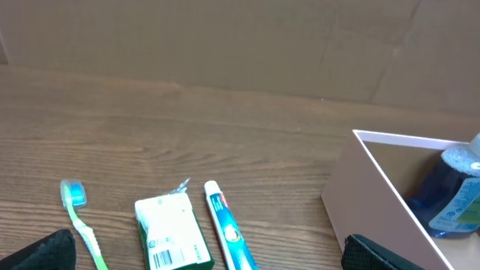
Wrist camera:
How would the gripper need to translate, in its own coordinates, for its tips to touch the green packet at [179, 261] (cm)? left 2.6, down 11.5 and forward 9.3
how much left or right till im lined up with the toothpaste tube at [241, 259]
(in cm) right 2.8
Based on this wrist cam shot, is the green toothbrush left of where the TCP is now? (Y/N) Y
